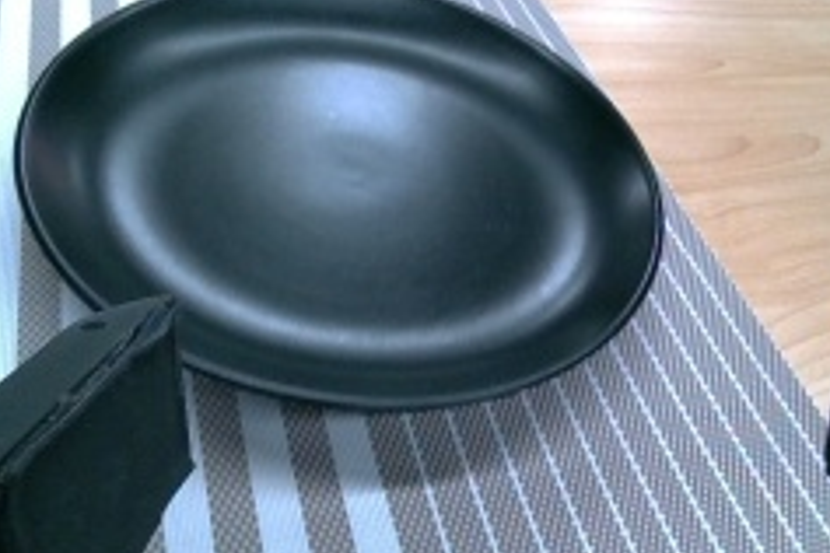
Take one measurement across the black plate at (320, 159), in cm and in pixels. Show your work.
Physical size ≈ 19.9 cm
Edge pixels: (17, 137), (656, 243)
Apparent size = sqrt((656 - 17)^2 + (243 - 137)^2) = 648 px
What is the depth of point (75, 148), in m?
0.24
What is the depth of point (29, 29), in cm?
29.7
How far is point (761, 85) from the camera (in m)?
0.39
